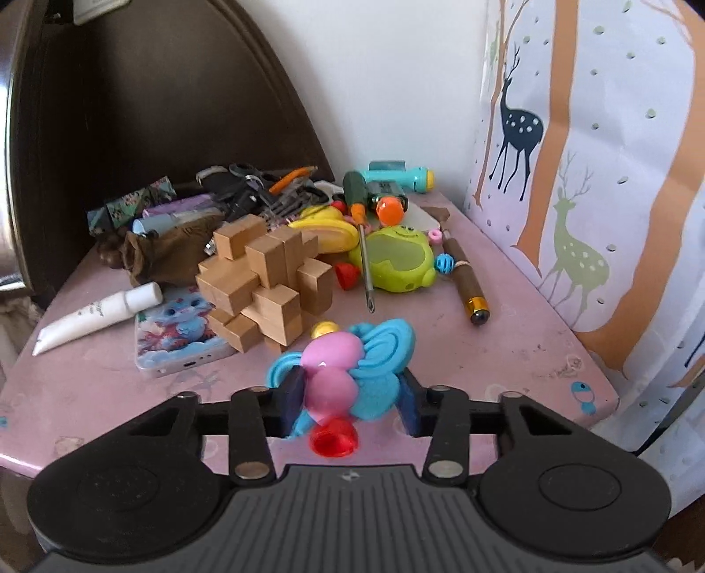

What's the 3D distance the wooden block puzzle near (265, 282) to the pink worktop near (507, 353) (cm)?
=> 16.1
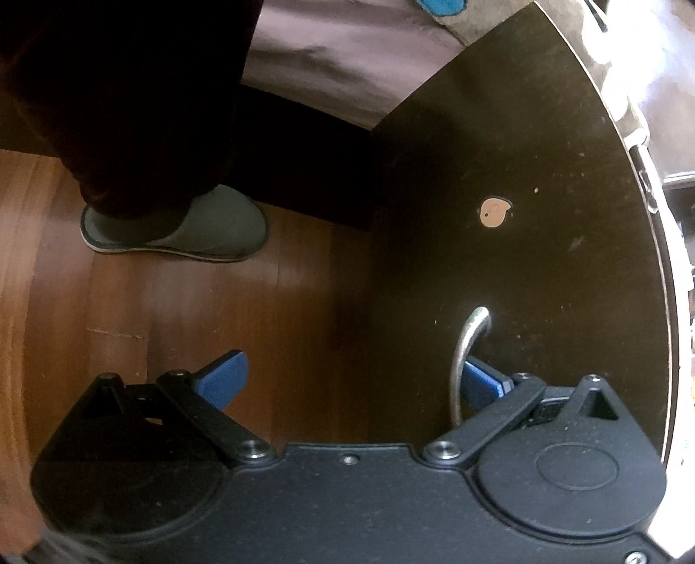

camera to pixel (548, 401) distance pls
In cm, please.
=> 8.4
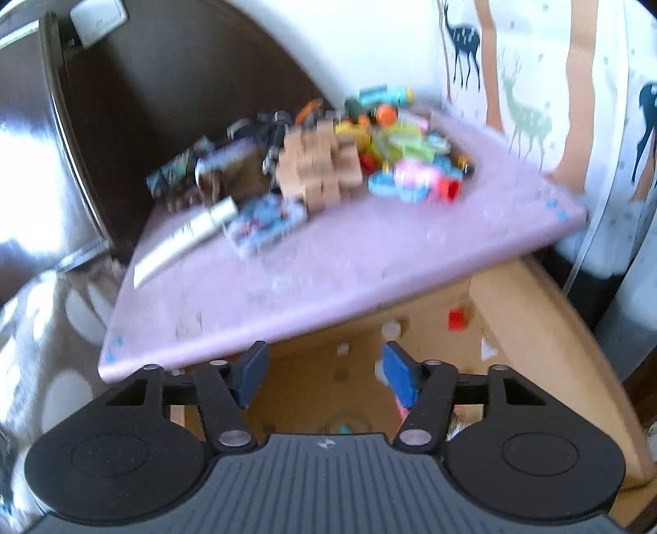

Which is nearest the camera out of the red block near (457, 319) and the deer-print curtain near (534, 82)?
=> deer-print curtain
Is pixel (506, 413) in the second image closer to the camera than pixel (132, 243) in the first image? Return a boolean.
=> True
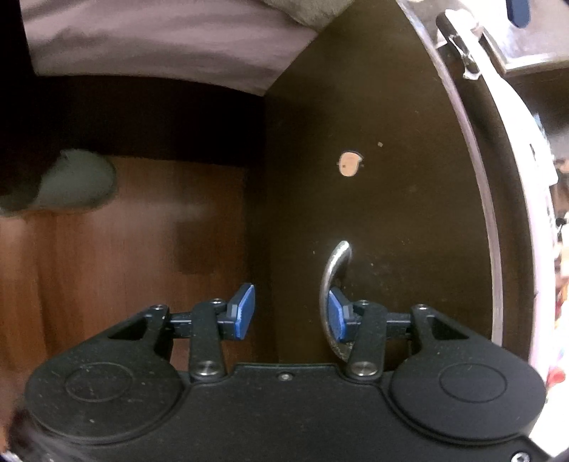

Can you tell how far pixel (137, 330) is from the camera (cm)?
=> 7.7
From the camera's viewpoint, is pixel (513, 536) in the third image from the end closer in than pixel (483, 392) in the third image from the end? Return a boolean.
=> True
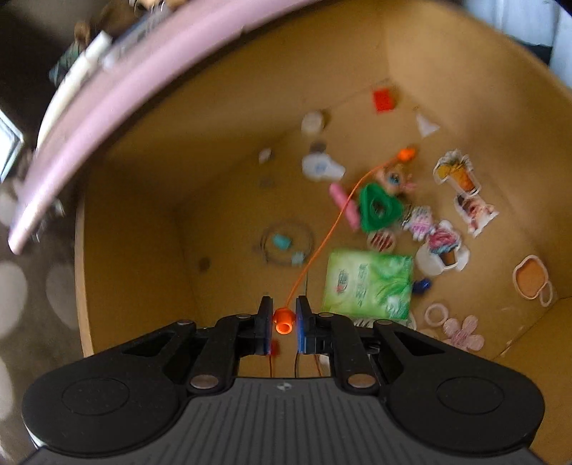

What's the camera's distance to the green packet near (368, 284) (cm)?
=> 20.5
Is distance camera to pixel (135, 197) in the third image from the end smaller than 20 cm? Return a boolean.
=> False
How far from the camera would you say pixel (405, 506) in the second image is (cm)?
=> 4.3
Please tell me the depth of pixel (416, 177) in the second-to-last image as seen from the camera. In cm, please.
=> 21.3
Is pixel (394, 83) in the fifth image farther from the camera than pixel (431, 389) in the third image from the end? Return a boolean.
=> True
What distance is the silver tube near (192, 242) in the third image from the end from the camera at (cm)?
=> 28.5
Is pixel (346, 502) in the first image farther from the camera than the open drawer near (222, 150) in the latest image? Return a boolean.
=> False
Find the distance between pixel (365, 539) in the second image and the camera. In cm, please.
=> 3.7
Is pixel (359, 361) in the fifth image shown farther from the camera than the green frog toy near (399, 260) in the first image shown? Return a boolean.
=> False
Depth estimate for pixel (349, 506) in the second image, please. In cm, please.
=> 4.3
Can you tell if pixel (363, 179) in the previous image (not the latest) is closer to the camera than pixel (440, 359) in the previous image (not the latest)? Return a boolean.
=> False
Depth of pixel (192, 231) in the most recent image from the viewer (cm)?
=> 31.1
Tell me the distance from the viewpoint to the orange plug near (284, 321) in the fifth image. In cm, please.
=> 12.2
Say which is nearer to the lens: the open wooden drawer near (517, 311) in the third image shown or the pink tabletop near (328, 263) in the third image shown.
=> pink tabletop
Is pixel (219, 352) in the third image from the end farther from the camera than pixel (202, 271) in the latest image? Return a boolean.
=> False
